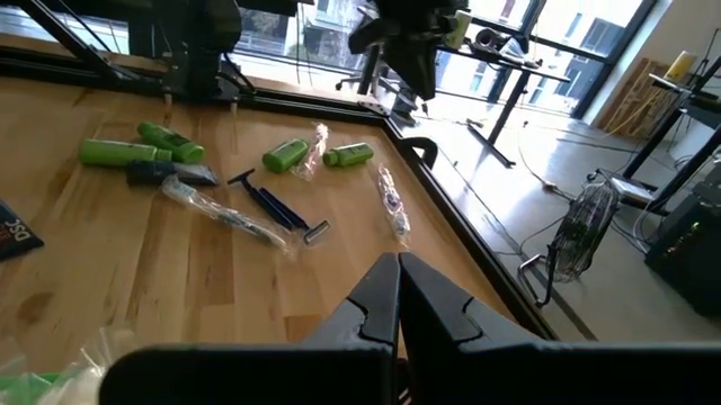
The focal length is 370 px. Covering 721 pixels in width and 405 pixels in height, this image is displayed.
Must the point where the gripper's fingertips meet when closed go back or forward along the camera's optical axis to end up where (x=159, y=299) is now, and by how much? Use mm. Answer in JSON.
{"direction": "forward", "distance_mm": 217}

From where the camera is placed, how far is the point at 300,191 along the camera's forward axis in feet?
1.72

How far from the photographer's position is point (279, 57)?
11.976 feet

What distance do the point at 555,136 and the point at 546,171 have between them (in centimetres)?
127.6

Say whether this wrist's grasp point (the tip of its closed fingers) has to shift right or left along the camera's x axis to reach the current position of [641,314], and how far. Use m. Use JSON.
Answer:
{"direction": "right", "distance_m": 1.500}

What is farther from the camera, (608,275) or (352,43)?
(608,275)

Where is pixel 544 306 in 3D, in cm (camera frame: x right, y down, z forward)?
(87.8, 52.2, 179.6)

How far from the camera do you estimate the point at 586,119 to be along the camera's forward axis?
195.96 inches

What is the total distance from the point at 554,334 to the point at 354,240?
0.850ft

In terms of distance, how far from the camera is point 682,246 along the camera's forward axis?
2319mm

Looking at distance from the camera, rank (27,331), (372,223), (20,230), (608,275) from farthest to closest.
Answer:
(608,275), (372,223), (20,230), (27,331)

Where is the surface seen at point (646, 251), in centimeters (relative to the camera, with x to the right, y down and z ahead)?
(201.6, 36.2, 261.0)

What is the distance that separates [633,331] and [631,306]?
213mm

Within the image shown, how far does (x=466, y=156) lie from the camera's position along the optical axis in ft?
10.27

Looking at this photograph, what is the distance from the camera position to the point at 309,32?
354.7cm

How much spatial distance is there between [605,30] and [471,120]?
2.26 meters

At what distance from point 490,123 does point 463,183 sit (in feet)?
5.15

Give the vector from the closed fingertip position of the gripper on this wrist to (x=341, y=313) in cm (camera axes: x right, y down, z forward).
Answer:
(-1.5, 0.2, -4.1)

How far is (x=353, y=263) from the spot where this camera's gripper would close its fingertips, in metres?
0.33

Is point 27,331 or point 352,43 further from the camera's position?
point 352,43

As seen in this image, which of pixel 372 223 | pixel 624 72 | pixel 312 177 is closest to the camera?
pixel 372 223

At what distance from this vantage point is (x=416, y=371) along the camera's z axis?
0.272 ft

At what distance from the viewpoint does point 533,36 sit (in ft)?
13.36

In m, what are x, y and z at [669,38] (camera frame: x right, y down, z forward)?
(3.570, -1.928, 4.260)

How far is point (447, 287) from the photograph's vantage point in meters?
0.08

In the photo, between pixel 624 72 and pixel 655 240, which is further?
pixel 624 72

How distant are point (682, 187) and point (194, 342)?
3.84 metres
